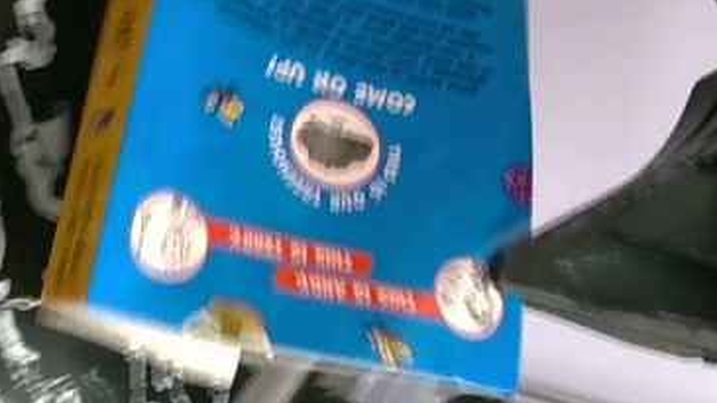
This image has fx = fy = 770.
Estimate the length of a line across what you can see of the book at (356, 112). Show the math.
Real size ≈ 14.0 cm
Opposite edges: (87, 100), (528, 121)
Size in pixels = √((528 - 87)² + (121 - 100)²) = 441 px
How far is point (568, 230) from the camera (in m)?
0.23
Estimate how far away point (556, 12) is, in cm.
54.4
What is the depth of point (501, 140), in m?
0.24
